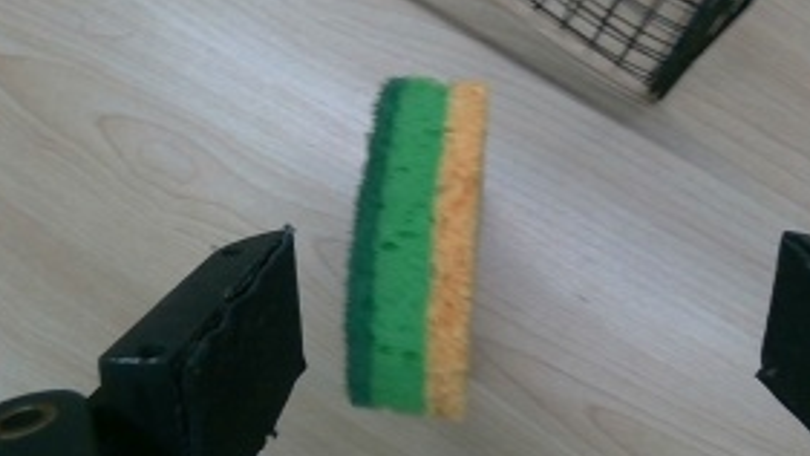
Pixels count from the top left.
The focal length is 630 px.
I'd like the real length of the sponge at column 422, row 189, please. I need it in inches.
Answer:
3.0 inches
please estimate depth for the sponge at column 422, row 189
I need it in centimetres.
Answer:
13.6 centimetres
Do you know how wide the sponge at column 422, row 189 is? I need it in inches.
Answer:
1.0 inches
